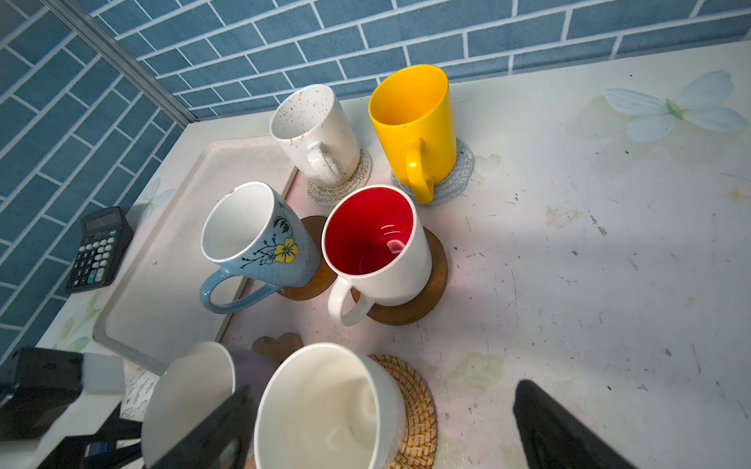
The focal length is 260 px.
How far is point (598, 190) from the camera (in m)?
0.266
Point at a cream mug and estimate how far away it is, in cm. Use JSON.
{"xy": [295, 126], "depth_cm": 36.1}
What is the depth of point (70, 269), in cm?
52.1
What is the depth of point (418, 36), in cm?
39.7
